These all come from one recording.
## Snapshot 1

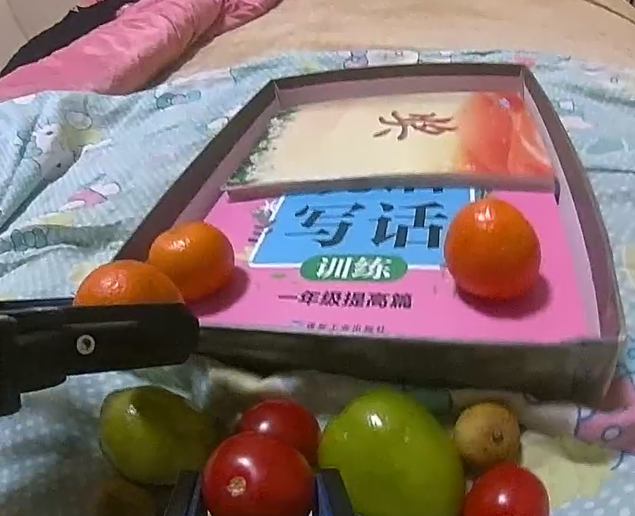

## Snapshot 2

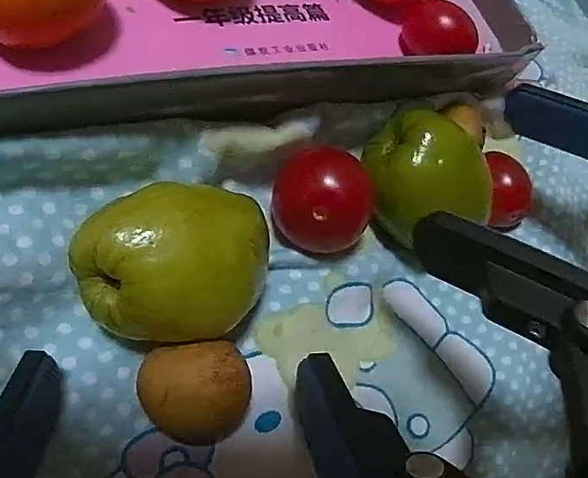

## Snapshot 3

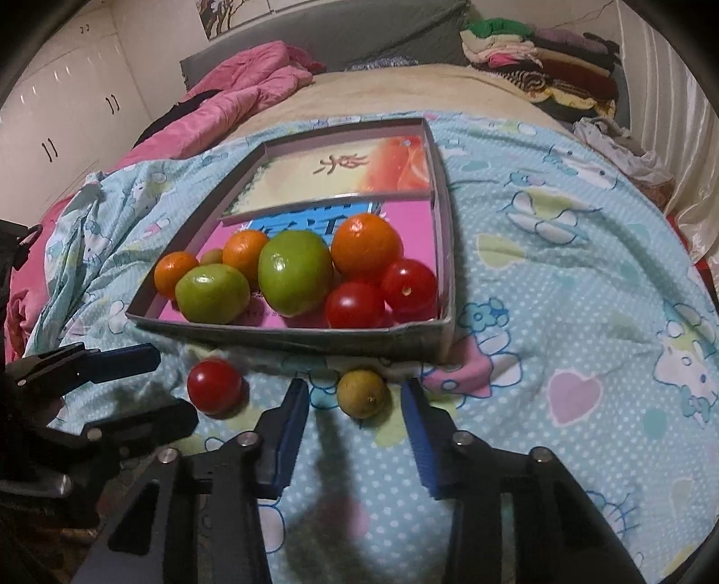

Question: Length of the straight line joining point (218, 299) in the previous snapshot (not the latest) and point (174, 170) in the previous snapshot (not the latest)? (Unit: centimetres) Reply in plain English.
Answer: Straight-line distance, point (218, 299) in the previous snapshot (not the latest) to point (174, 170) in the previous snapshot (not the latest): 4 centimeters.

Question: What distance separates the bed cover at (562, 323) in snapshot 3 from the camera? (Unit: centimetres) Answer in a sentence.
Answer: Measured from the camera, the bed cover at (562, 323) in snapshot 3 is 12 centimeters away.

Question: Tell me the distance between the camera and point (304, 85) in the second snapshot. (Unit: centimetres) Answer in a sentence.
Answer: Point (304, 85) in the second snapshot is at a depth of 14 centimeters.

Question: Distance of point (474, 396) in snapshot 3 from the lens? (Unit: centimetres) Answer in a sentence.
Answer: Relative to the camera, point (474, 396) in snapshot 3 sits at a depth of 12 centimeters.

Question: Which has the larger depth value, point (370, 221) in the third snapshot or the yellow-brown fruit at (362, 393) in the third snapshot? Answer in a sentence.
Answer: Between point (370, 221) in the third snapshot and the yellow-brown fruit at (362, 393) in the third snapshot, the more distant from the lens is point (370, 221) in the third snapshot.

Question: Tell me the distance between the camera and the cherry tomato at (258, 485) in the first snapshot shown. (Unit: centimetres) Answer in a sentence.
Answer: Looking through the camera, the cherry tomato at (258, 485) in the first snapshot shown is about 10 centimeters away.

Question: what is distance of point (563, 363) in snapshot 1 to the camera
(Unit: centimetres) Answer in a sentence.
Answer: Along the camera's viewing axis, point (563, 363) in snapshot 1 is 13 centimeters out.

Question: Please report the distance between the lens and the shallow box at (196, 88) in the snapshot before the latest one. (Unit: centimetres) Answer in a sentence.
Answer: By my estimate, the shallow box at (196, 88) in the snapshot before the latest one is 12 centimeters from the camera.

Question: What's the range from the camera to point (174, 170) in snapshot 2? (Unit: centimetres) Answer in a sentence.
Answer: The distance from the camera to point (174, 170) in snapshot 2 is 14 centimeters.

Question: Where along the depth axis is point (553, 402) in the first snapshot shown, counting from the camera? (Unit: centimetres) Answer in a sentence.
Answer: Point (553, 402) in the first snapshot shown appears at a camera distance of 14 centimeters.

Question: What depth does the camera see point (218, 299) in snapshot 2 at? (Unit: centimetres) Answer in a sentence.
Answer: The z-distance from the camera to point (218, 299) in snapshot 2 is 12 centimeters.

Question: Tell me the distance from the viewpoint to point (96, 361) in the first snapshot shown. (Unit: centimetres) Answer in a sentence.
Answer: The camera sees point (96, 361) in the first snapshot shown at a depth of 10 centimeters.

